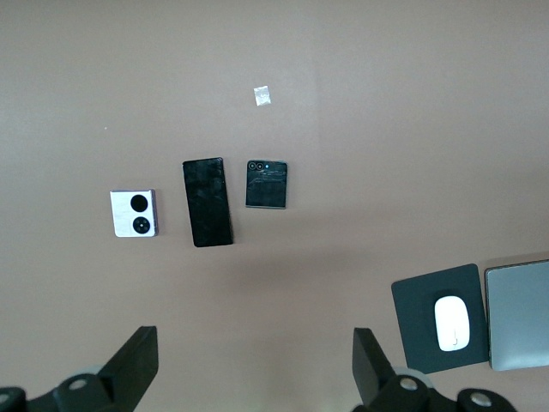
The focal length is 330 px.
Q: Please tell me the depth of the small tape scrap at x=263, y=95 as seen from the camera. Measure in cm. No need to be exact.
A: ~56 cm.
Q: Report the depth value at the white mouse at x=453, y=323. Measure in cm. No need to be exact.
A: ~61 cm.
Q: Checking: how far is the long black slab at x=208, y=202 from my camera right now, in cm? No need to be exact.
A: ~59 cm.
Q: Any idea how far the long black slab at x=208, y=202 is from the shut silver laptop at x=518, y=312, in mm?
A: ~610 mm.
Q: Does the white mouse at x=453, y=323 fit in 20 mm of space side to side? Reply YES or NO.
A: NO.
